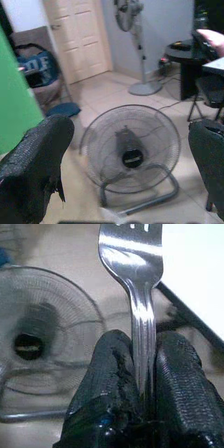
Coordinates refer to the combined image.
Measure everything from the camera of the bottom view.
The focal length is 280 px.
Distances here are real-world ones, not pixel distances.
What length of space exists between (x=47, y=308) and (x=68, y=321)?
69mm

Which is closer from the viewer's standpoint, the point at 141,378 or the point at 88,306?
the point at 141,378

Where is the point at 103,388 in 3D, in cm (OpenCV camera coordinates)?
(-0.2, 1.2, 6.5)

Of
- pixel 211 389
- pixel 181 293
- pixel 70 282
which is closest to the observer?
pixel 211 389

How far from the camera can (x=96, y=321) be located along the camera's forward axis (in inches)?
31.08

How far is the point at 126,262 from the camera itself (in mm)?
111

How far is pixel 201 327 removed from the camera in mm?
336

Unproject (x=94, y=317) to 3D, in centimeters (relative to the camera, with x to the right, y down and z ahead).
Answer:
(-4.7, -5.1, 78.6)

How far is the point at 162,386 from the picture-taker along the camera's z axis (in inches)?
2.83

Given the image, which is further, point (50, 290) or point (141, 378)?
point (50, 290)

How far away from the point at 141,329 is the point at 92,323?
71.1 centimetres

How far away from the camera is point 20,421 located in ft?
3.033

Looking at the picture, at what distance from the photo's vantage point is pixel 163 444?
0.065 m

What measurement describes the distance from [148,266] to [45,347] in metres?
0.725

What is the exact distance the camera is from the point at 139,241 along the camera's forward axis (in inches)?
4.54

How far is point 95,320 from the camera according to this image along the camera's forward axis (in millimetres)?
790

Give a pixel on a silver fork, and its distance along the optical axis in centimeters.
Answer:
[132, 238], 11.5 centimeters
